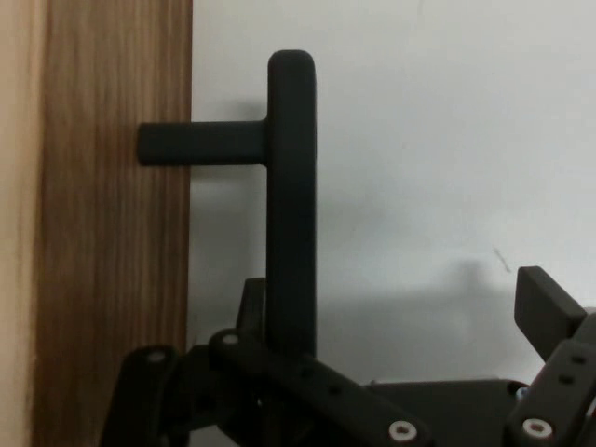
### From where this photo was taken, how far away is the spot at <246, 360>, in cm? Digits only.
12.3

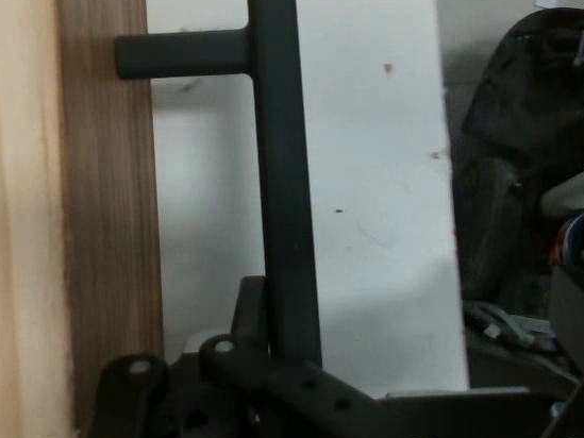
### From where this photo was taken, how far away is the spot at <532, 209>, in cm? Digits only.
64.9

